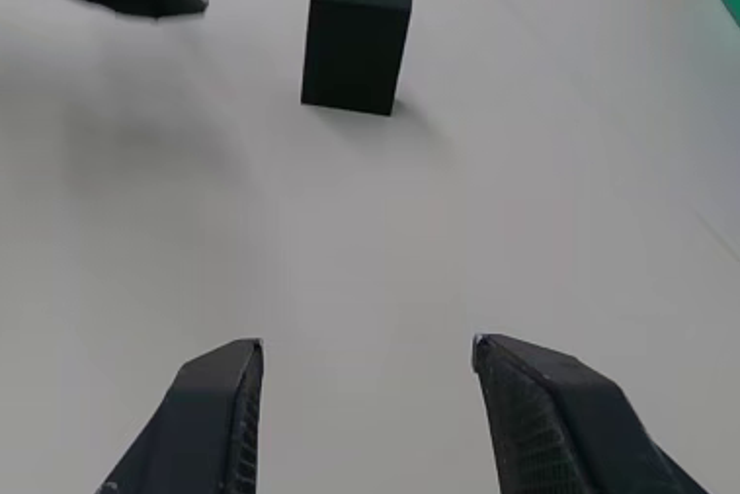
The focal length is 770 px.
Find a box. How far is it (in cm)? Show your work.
Pixel: (354, 45)
Endpoints: (308, 40), (402, 53)
Size in pixels = √((402 − 308)² + (53 − 40)²) = 95 px
True size ≈ 4.2 cm
Distance = focal length × true size ÷ size in pixels = 770 × 4.2 ÷ 95 = 34.0 cm
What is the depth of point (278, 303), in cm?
27.8
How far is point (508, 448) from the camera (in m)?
0.09
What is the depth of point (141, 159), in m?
0.33
